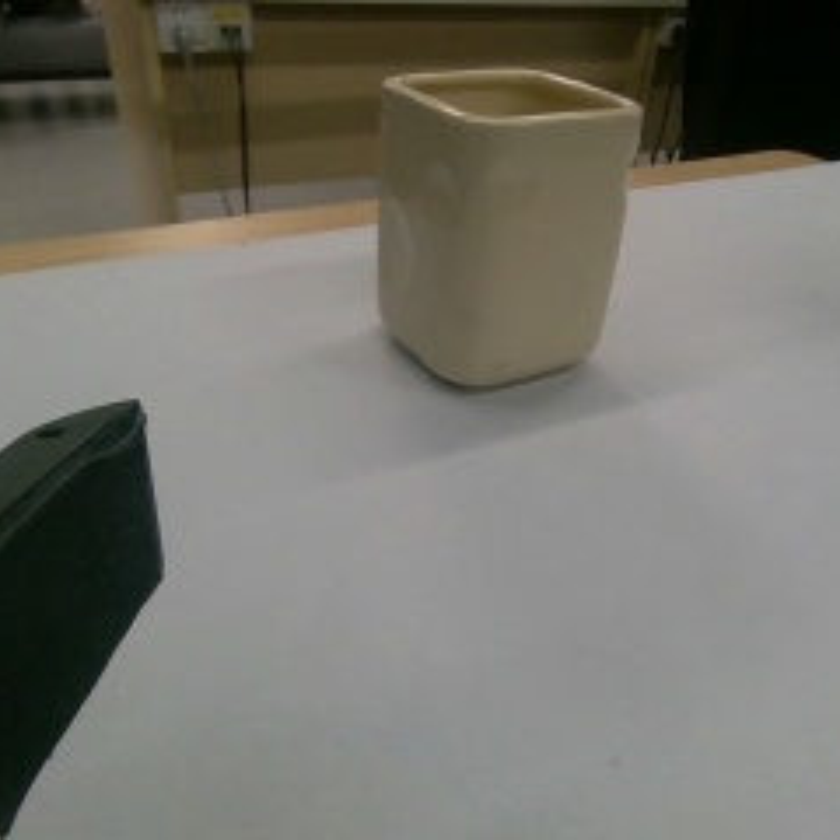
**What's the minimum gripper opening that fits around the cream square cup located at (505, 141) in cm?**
9.6 centimetres

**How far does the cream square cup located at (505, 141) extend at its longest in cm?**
13.4 centimetres

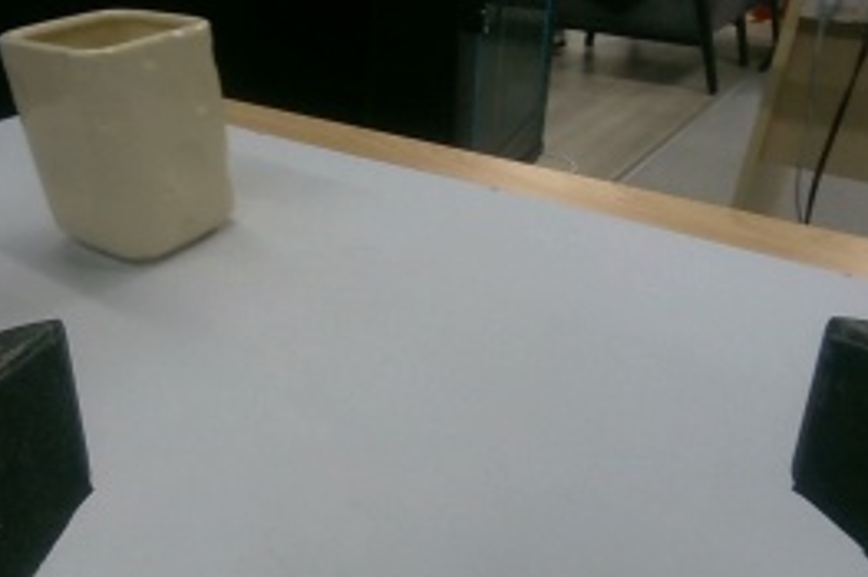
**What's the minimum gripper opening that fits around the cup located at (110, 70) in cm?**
9.9 centimetres

